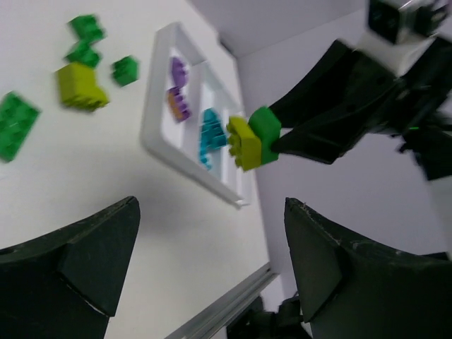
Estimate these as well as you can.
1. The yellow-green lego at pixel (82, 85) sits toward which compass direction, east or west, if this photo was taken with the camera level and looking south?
east
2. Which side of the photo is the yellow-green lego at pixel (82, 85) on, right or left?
left
